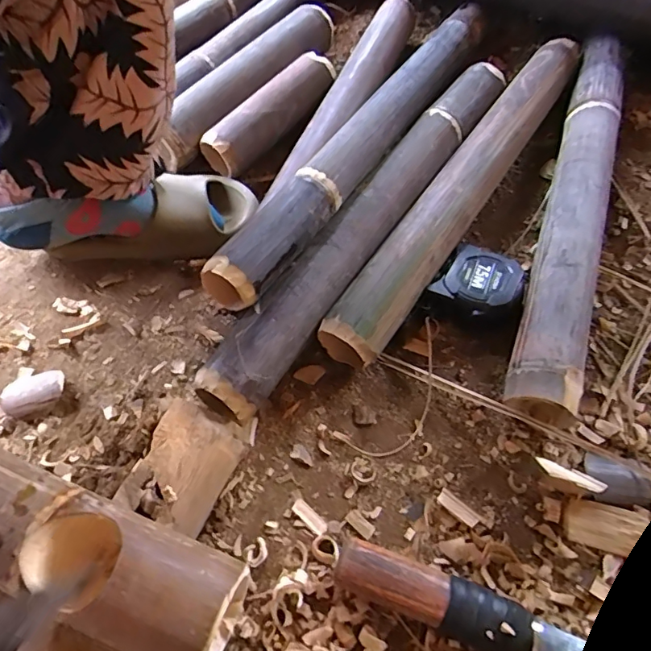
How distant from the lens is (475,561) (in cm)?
37.6

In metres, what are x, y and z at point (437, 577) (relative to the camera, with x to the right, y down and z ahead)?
(0.078, 0.176, 0.348)

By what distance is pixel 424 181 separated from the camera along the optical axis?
1.812ft

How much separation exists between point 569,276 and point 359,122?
0.27 m

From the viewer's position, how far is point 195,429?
15.62 inches

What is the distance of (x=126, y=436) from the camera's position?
435 millimetres

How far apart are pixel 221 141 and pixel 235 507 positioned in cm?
40.0

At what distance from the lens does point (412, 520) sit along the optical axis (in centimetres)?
39.8

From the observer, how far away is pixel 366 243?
1.609 ft

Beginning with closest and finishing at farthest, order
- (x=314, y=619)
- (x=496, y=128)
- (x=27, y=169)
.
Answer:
(x=314, y=619) → (x=27, y=169) → (x=496, y=128)

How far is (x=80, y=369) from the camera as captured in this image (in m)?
0.48

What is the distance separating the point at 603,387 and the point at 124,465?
43.0 centimetres

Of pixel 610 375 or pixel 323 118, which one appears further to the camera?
pixel 323 118

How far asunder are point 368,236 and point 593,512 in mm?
306

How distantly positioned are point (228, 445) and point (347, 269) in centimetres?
19.5

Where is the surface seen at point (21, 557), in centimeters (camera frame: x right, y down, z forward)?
(-18.3, 14.0, 30.0)

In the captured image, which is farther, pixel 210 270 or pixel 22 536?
pixel 210 270

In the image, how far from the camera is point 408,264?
0.47 meters

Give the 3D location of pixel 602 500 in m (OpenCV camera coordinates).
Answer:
(0.218, 0.138, 0.392)

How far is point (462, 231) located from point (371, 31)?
34.6cm

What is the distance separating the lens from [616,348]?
0.48 meters

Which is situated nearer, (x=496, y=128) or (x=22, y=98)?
(x=22, y=98)

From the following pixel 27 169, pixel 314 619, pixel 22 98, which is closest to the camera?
pixel 314 619
